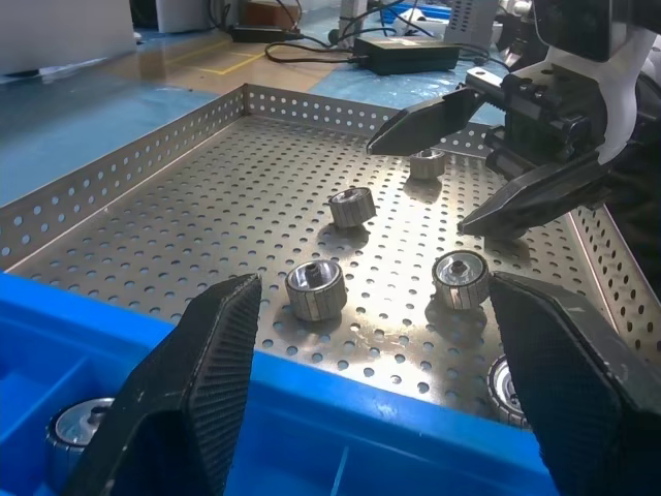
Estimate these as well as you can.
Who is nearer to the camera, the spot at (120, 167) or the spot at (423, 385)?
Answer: spot at (423, 385)
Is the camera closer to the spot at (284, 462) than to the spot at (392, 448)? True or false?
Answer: False.
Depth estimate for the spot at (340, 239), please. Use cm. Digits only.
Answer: 32.7
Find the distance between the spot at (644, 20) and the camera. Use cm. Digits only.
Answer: 17.9
